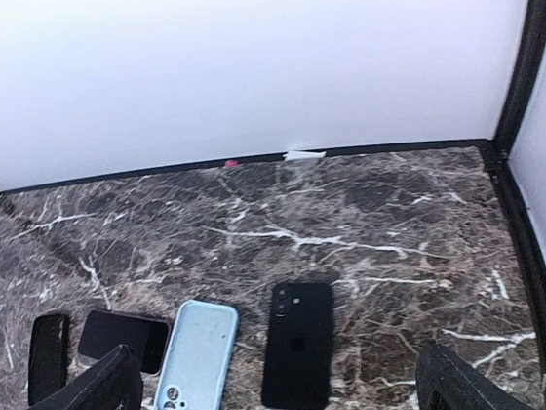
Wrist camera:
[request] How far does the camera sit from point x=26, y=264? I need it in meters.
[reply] ~0.509 meters
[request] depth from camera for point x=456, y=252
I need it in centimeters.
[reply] ~36.4 centimeters
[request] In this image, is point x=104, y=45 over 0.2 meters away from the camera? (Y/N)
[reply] Y
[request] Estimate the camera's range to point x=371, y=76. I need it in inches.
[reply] ~16.6 inches
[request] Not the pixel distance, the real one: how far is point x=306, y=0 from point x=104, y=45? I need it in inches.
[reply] ~11.4 inches
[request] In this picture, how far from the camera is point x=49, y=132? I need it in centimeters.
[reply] ~54.0 centimeters
